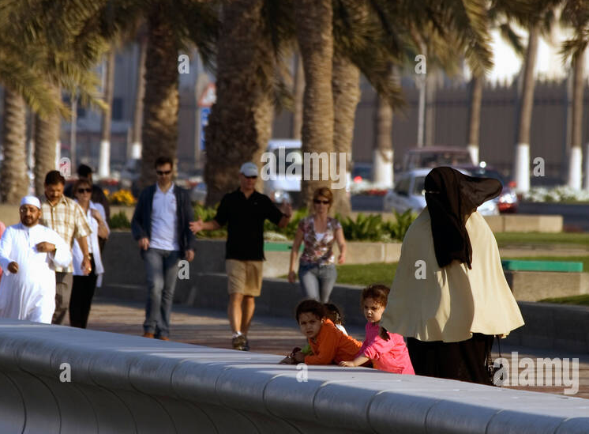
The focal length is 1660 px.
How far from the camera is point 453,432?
5374mm

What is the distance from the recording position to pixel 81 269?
48.2 ft

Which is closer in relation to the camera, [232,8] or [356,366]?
[356,366]

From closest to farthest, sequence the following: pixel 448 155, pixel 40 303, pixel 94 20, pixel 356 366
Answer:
pixel 356 366
pixel 40 303
pixel 94 20
pixel 448 155

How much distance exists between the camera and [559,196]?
182 ft

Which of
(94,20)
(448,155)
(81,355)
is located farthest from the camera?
(448,155)

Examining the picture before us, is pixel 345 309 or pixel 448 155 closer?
pixel 345 309

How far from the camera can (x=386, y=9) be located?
28.4 m

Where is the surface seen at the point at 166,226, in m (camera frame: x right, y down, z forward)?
(-1.20, 0.09, 15.63)

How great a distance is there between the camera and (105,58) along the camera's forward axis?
63683mm

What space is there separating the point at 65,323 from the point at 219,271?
6.74 metres

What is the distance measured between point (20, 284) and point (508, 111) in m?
60.2

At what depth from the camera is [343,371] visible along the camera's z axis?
6.46 metres

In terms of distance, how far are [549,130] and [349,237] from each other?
4688 centimetres

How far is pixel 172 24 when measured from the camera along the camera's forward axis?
29534mm

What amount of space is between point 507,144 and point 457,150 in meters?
21.2

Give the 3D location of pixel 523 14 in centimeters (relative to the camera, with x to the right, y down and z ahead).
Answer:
(374, -330, 2700)

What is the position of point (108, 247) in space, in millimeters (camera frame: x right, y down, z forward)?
(-2711, 449, 24206)

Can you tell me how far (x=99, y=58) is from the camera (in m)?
33.4

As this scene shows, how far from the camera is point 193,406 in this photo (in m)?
6.92

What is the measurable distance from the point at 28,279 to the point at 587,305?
295 inches

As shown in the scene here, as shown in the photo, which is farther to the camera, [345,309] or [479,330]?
[345,309]

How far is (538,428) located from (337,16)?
24.1 meters
